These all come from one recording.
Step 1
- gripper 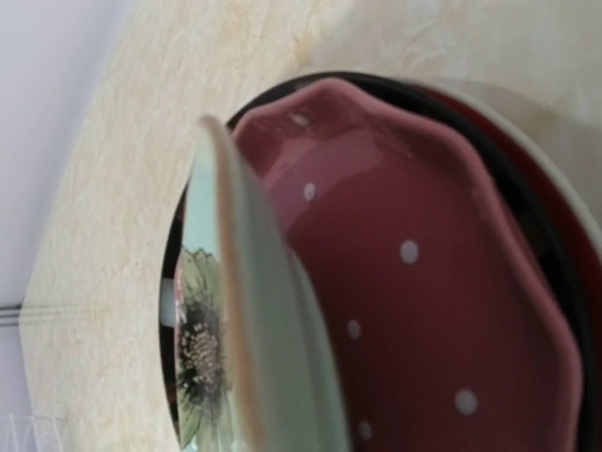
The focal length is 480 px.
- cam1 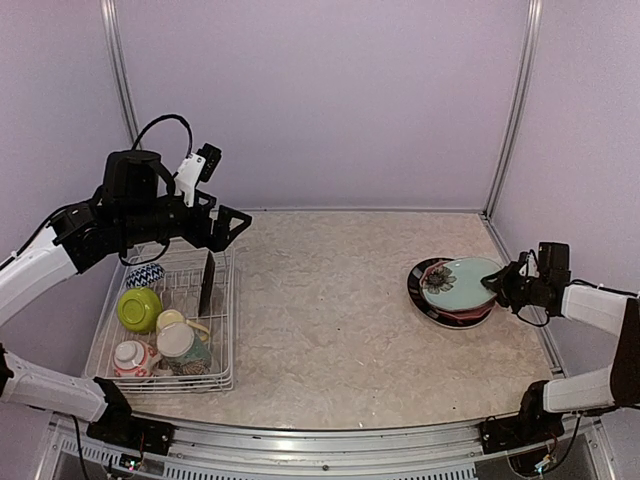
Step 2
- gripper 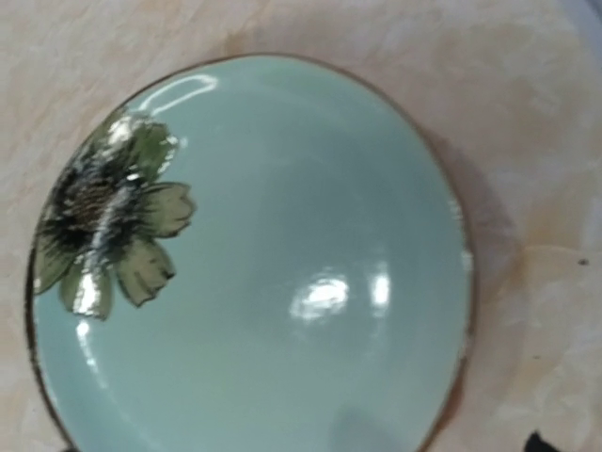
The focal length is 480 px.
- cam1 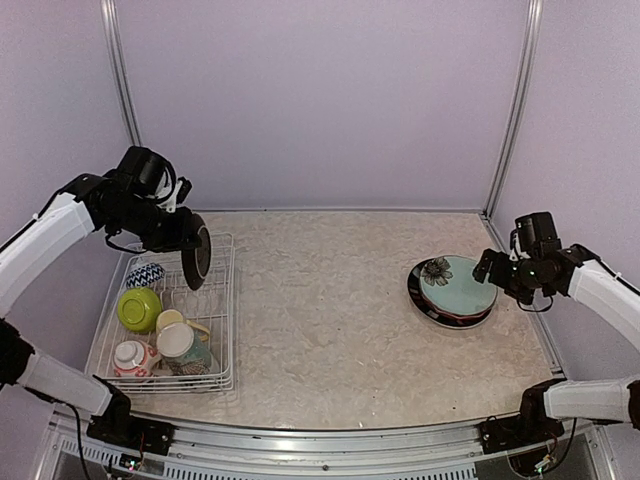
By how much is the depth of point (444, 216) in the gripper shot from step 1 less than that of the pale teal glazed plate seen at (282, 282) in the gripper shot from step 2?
2.9 in.

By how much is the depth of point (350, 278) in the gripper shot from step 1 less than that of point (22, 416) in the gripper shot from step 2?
5.2 in.

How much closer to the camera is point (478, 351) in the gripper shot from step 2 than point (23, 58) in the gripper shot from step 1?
10.1 in.

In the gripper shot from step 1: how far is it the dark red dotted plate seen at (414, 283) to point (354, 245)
1.0 in.

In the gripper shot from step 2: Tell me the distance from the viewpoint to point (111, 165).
8.6 in.

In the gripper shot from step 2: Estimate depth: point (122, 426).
7.9 in.

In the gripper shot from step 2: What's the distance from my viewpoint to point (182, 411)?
7.7 in.

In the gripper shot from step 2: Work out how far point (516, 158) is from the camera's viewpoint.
8.6 in.

